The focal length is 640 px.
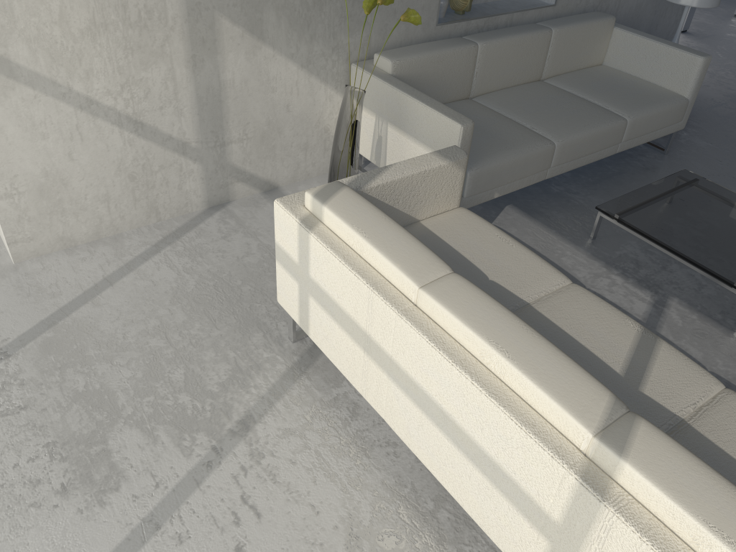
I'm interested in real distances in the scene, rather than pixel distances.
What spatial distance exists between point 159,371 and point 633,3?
12.6ft

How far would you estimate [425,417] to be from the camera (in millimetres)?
1711

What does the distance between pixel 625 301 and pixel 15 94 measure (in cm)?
253

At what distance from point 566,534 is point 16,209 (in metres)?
2.32

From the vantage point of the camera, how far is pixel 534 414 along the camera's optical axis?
142 cm

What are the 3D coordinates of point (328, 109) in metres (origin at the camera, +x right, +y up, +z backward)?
(-0.20, 0.83, -3.19)

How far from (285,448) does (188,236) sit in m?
1.26

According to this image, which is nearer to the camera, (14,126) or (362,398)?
(362,398)

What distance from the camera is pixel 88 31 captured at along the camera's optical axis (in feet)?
7.71

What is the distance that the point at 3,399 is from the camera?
2.10m

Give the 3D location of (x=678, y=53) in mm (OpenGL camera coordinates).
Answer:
(1743, 1248, -3574)

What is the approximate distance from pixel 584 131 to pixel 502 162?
1.91ft

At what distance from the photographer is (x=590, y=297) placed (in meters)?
2.11

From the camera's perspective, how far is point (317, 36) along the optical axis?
2.93 metres

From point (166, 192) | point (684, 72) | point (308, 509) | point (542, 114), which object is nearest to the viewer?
point (308, 509)

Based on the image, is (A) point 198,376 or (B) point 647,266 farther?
(B) point 647,266

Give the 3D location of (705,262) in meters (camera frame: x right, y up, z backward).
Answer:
(1.39, 0.05, -2.63)

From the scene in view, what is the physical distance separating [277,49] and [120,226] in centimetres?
106

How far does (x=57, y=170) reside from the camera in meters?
2.56

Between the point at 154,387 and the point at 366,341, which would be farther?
the point at 154,387

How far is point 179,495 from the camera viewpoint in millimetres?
1860

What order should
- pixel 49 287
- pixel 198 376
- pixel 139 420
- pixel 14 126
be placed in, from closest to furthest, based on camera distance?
pixel 139 420 < pixel 198 376 < pixel 14 126 < pixel 49 287

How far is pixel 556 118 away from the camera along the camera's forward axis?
323 centimetres
